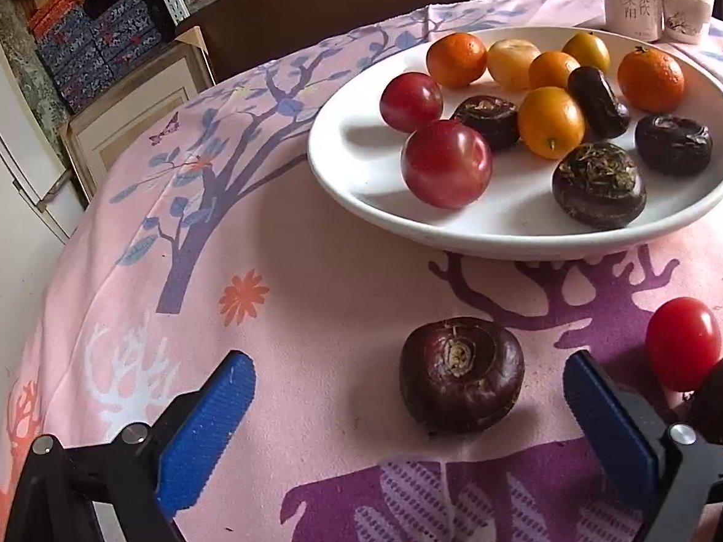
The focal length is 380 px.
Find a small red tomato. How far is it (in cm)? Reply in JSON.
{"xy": [445, 160], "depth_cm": 15.3}
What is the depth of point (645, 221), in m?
0.140
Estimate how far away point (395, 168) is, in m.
0.214
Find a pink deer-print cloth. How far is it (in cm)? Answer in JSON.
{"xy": [336, 523], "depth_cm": 10.3}
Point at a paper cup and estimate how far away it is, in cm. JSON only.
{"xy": [694, 24], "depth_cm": 25.2}
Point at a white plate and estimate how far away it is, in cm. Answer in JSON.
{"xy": [352, 151], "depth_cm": 22.0}
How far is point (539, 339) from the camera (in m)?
0.133
